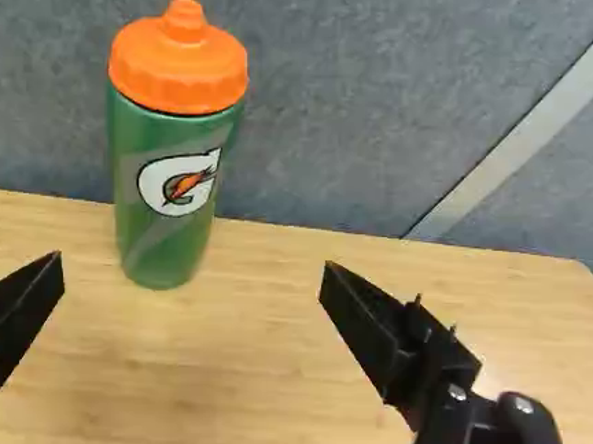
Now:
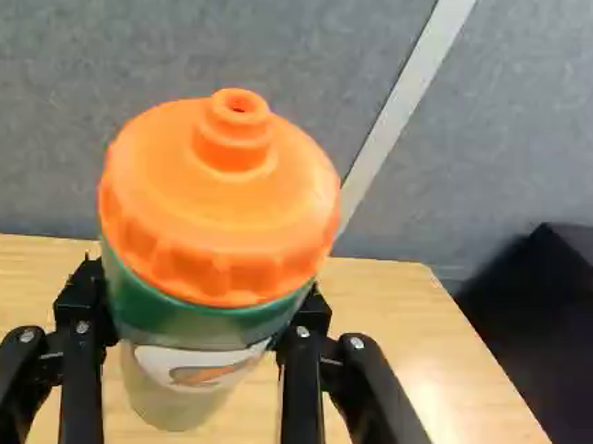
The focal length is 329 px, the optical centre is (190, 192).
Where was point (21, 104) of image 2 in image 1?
out of view
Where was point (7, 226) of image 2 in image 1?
out of view
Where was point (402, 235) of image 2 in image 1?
[563, 222]
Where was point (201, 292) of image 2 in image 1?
moved
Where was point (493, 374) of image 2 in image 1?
out of view
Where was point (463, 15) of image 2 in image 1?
out of view
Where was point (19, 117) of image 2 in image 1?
out of view
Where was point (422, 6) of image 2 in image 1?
out of view
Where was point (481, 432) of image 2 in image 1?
out of view
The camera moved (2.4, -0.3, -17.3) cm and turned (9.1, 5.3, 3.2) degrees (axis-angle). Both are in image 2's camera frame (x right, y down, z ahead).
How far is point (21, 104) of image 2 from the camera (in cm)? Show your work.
Match in image 1: out of view, so can't triangulate
Estimated depth ≈ 39.4 cm
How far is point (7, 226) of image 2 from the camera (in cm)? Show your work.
Match in image 1: out of view, so can't triangulate
Estimated depth ≈ 50.8 cm
